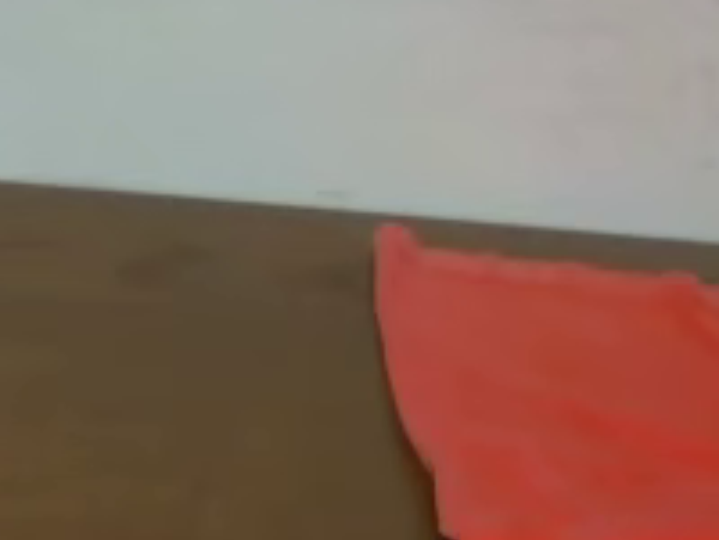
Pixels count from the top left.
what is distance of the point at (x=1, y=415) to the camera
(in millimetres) It's 407 millimetres away.
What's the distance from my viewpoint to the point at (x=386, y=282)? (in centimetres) Estimated at 53.4 centimetres.
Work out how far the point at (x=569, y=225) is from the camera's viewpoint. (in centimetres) About 63.7 centimetres from the camera.
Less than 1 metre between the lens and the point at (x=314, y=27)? Yes
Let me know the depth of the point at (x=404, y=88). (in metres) It's roughly 0.593 metres from the lens.
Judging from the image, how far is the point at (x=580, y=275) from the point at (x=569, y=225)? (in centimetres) I'd say 6.9 centimetres.
